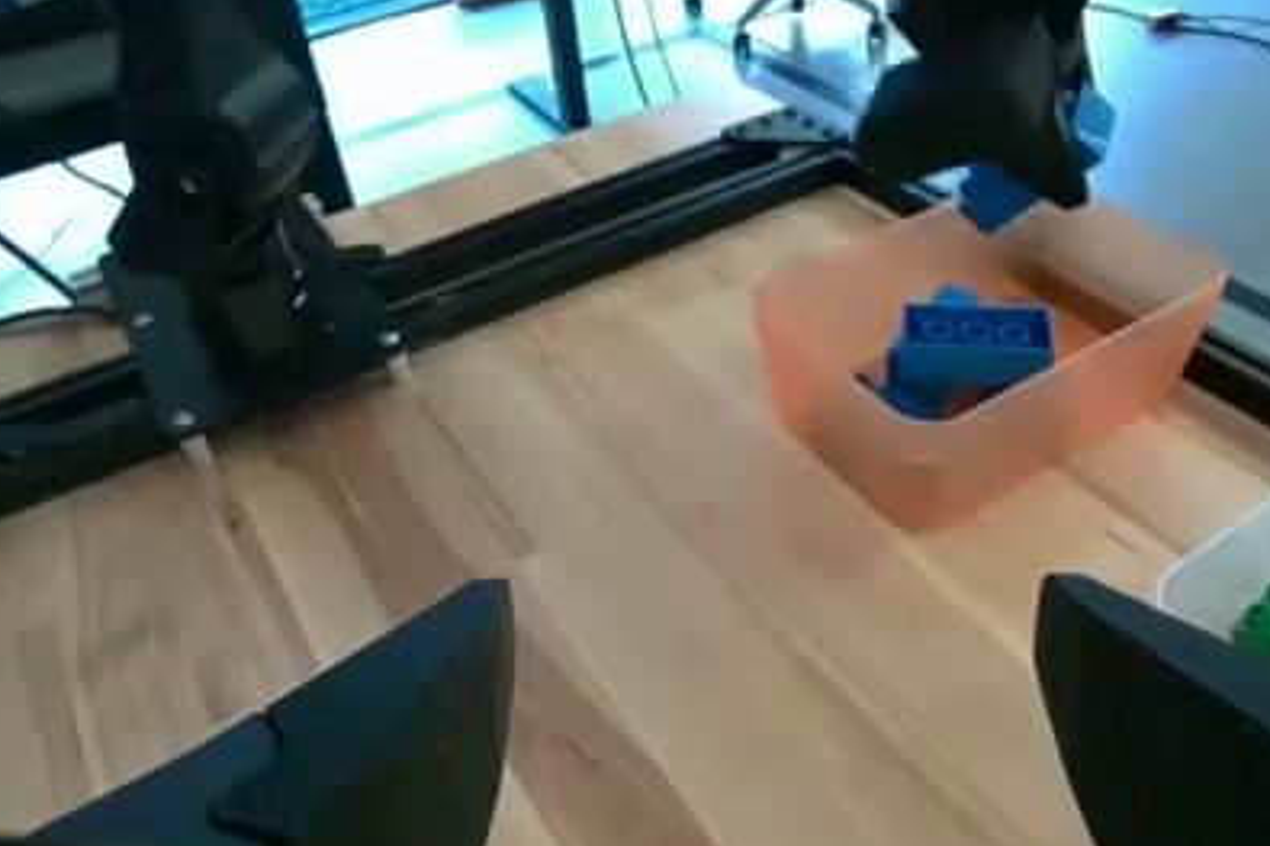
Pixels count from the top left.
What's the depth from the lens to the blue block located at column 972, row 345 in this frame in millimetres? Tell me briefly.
Roughly 452 mm from the viewpoint.
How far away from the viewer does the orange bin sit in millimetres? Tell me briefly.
Somewhere near 501 mm.
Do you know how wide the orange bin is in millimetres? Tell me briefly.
About 198 mm.
